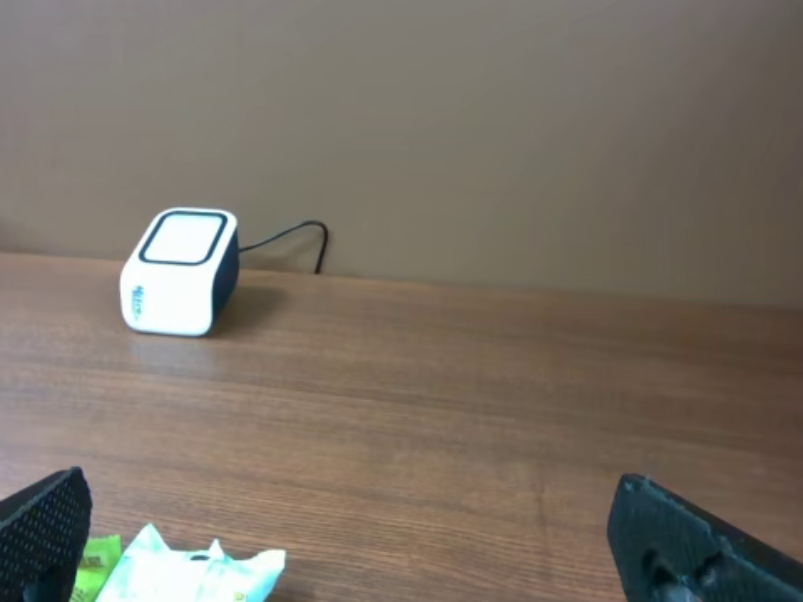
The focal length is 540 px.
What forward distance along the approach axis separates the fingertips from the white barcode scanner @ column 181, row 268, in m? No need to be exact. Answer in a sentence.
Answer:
Only counting the approach direction, the white barcode scanner @ column 181, row 268 is forward of the fingertip plane by 0.39 m.
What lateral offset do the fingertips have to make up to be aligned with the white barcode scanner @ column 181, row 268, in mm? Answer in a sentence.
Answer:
Compared with the fingertips, the white barcode scanner @ column 181, row 268 sits off to the side by 155 mm to the left.
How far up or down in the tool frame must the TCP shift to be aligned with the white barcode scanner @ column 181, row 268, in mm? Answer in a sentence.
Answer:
In gripper coordinates, the vertical correction needed to align with the white barcode scanner @ column 181, row 268 is 107 mm down.
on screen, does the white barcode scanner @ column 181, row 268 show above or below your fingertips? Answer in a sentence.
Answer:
The white barcode scanner @ column 181, row 268 appears above the fingertips in the photo.
